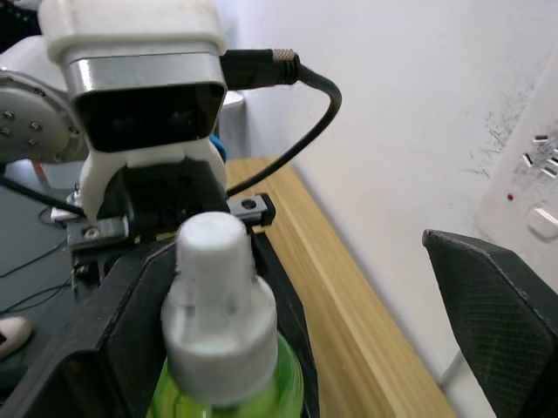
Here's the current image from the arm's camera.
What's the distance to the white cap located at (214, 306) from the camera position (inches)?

2.8 in

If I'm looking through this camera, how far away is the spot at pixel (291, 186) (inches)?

22.2 in

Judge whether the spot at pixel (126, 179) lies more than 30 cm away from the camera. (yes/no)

no

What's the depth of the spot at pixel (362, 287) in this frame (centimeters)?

40.8 cm

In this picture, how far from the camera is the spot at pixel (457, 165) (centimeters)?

26.6 cm

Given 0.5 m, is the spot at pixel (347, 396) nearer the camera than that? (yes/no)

yes

